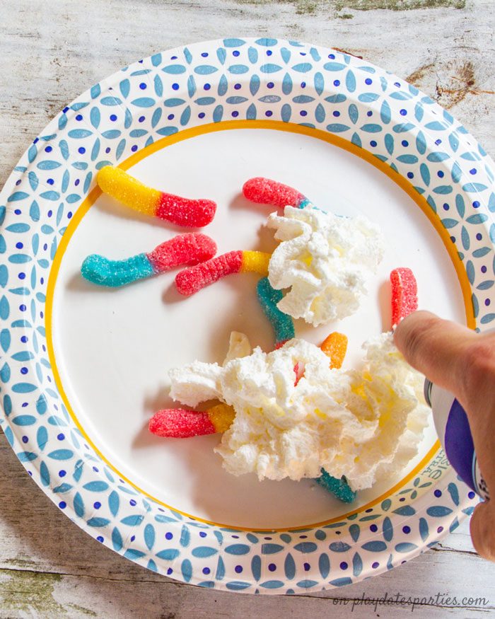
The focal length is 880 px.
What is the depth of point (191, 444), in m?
0.425
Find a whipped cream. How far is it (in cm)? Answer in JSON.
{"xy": [312, 412], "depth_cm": 40.2}
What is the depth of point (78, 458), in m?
0.410
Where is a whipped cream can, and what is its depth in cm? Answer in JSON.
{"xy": [455, 436], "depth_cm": 34.3}
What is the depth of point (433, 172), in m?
0.438
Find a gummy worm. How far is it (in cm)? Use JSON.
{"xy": [150, 260], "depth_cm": 42.2}
